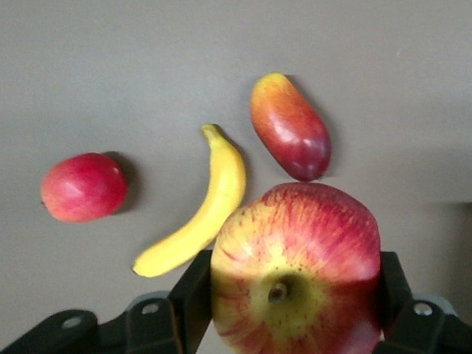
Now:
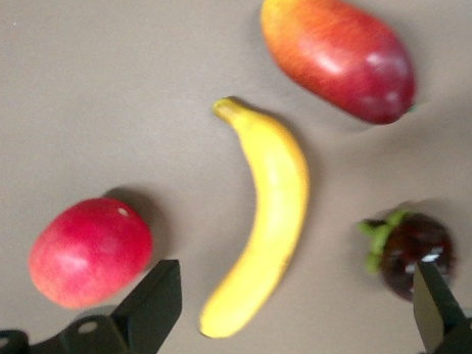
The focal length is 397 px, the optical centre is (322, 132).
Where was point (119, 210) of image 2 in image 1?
[113, 168]
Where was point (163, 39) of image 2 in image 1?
[188, 71]
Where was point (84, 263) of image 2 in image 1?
[81, 194]
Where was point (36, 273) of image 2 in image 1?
[47, 189]
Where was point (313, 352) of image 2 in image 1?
hidden
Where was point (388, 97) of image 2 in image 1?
[308, 167]
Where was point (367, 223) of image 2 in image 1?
hidden
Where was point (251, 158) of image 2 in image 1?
[213, 169]
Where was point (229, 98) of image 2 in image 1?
[214, 125]
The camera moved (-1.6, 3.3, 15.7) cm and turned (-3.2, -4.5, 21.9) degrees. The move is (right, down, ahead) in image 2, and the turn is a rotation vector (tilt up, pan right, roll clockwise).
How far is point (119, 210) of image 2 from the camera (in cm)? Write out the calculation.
Same point in image 1: (113, 168)
Lens distortion: small
Without the rotation = (113, 168) rotated by (3.2, 4.5, -21.9) degrees = (175, 212)
Disparity in x = 175 − 119 = 56 px
Pixels from centre = 175 − 322 = -147 px
Depth = (focal length × move right − pixels from centre × move ahead) ÷ disparity = (397 × (-1.6) − (-147) × 15.7) ÷ 56 = (-635.2 − (-2307.9)) ÷ 56 = 1672.7 ÷ 56 = 29.9 cm
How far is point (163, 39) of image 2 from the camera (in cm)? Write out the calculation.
Same point in image 1: (188, 71)
Lens distortion: small
Without the rotation = (188, 71) rotated by (3.2, 4.5, -21.9) degrees = (204, 98)
Disparity in y = 98 − 39 = 59 px
Pixels from centre = 98 − 132 = -34 px
Depth = (focal length × move down − pixels from centre × move ahead) ÷ disparity = (397 × 3.3 − (-34) × 15.7) ÷ 59 = (1310.1 − (-533.8)) ÷ 59 = 1843.9 ÷ 59 = 31.3 cm
